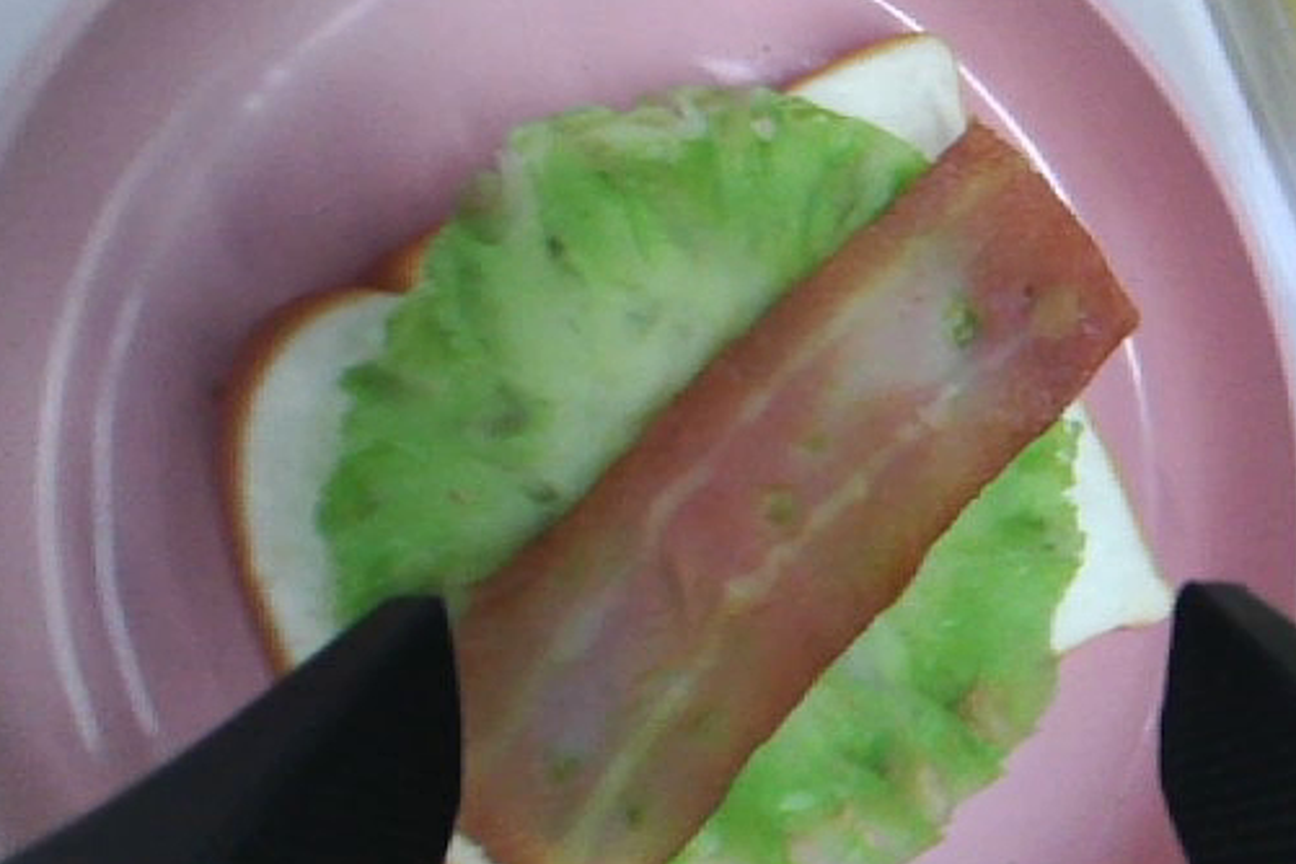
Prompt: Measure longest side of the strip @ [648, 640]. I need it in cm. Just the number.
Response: 12.4

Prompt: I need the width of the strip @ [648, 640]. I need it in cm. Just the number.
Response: 4.4

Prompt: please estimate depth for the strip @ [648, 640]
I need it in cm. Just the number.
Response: 16.9

